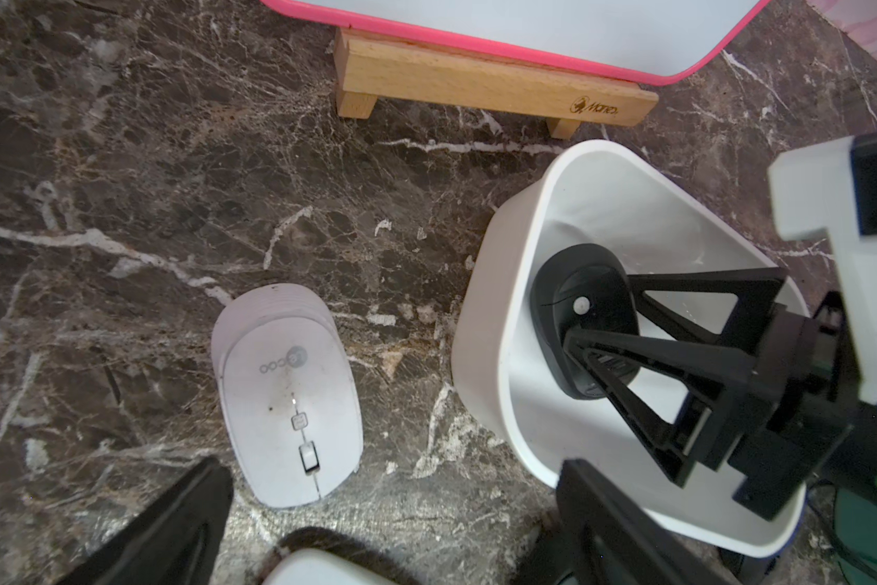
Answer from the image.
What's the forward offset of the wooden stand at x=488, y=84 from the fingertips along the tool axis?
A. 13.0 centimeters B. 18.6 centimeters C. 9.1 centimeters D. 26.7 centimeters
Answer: A
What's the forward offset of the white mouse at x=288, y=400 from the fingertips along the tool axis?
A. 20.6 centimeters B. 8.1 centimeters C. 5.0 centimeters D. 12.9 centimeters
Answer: C
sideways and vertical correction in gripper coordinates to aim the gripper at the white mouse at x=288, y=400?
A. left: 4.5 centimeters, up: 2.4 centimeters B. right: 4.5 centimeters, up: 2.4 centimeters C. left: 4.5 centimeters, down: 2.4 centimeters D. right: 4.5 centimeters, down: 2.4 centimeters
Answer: C
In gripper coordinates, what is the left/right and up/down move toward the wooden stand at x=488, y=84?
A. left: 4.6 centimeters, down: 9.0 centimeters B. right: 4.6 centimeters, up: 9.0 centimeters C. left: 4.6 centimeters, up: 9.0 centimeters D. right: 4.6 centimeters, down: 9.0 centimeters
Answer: B
